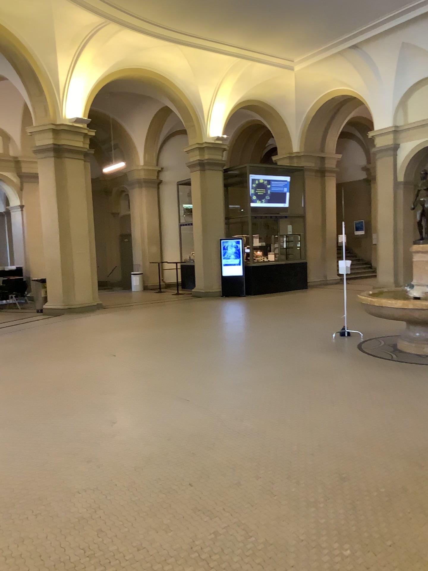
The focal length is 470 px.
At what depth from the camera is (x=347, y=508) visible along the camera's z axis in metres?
2.83

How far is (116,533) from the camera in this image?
2.67m

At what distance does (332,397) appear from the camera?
15.6 ft

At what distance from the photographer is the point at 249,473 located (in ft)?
10.8

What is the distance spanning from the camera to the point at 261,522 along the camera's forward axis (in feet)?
8.95

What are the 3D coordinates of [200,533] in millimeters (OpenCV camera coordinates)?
(-69, 1416, 2645)

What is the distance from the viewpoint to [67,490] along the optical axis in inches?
124

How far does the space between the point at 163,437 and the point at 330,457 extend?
1.36 meters

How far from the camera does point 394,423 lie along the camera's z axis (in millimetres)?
4066

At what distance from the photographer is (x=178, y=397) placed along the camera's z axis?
4.92 metres

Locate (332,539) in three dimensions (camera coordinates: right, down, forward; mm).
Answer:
(641, 1401, 2551)

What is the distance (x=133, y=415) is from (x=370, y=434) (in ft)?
6.95

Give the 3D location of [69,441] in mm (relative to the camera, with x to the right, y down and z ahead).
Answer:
(-1192, 1344, 3924)

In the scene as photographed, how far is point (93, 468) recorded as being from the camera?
3439mm
